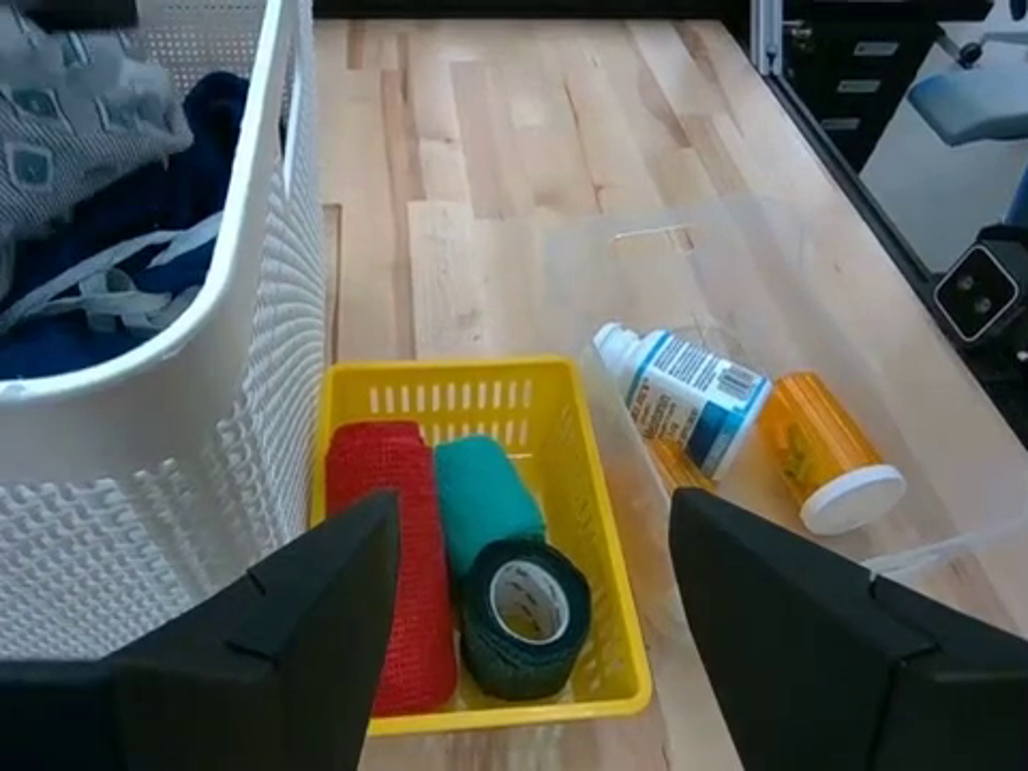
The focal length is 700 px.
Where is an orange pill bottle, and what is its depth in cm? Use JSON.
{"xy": [825, 452], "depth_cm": 33.0}
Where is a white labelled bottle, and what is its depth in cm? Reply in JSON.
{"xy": [690, 397], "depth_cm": 32.5}
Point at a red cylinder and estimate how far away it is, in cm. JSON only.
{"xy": [422, 611], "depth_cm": 25.4}
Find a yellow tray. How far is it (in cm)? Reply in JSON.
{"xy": [611, 547], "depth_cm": 26.8}
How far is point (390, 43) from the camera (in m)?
0.634
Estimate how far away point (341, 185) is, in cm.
50.4
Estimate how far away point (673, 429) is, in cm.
33.2
